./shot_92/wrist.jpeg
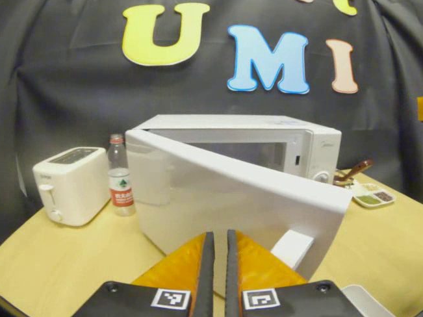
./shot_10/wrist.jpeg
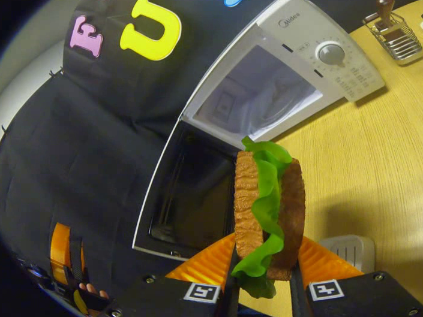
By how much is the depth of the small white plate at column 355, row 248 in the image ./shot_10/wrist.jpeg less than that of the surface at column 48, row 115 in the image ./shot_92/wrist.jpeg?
19.1 inches
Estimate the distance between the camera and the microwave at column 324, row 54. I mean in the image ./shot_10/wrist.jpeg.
about 8.1 inches
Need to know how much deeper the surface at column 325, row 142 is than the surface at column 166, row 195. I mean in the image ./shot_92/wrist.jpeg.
about 5.3 inches
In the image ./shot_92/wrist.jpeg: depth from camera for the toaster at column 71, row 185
about 16.0 inches
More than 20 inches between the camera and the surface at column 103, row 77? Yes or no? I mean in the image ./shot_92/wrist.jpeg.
yes
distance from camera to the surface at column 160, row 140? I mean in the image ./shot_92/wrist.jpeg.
about 10.6 inches
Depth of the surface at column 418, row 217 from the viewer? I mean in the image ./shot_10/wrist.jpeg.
about 4.3 inches
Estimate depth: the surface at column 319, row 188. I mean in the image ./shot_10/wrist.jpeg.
about 10.8 inches
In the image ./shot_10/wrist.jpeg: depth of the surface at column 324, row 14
about 6.1 inches
